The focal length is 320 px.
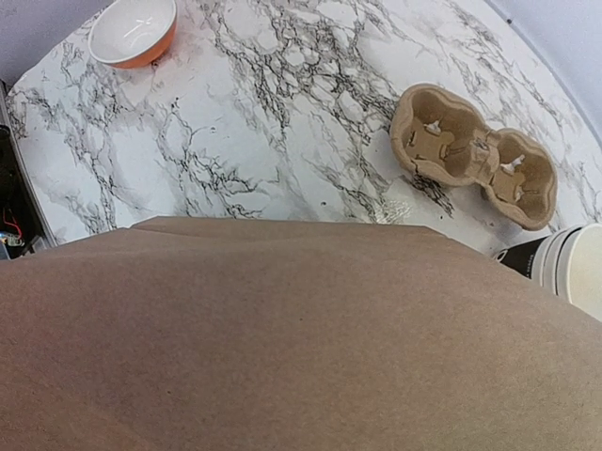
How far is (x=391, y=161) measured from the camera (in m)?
0.335

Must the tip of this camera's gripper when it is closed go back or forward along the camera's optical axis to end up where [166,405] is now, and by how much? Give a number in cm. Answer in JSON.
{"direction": "back", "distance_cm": 4.0}

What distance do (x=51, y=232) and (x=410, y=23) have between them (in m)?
0.536

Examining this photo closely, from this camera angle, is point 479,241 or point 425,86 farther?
point 479,241

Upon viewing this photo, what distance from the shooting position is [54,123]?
0.341m

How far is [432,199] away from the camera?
33.0 cm

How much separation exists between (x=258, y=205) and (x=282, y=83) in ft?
0.472

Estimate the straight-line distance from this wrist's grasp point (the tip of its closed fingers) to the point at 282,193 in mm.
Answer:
250

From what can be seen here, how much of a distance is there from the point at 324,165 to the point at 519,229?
0.824 feet

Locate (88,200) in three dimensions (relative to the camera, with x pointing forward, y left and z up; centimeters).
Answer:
(32.8, 23.9, 2.6)

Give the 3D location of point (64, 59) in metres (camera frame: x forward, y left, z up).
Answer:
(0.354, 0.338, 0.241)

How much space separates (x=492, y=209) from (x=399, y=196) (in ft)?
0.396

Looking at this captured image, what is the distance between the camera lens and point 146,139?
0.337 metres

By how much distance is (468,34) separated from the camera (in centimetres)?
36.1

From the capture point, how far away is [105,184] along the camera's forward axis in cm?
33.0

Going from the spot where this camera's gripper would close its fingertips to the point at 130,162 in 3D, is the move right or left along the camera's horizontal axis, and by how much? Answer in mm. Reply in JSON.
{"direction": "left", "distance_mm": 186}

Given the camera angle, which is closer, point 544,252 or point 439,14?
point 544,252

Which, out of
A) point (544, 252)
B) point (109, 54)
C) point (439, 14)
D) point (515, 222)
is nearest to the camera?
point (544, 252)

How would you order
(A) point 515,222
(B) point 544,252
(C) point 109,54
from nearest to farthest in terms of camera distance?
(B) point 544,252
(A) point 515,222
(C) point 109,54

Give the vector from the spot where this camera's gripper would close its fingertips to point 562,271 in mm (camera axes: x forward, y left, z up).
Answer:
(92, -204, 15)

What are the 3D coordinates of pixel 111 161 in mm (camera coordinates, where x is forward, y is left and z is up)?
(334, 212, 72)

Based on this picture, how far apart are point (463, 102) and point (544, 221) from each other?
0.520 feet

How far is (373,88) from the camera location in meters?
0.346

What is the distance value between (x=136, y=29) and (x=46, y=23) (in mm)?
191

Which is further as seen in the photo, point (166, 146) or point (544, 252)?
point (166, 146)

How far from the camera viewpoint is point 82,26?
1.190 ft

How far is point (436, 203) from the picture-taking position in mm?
330
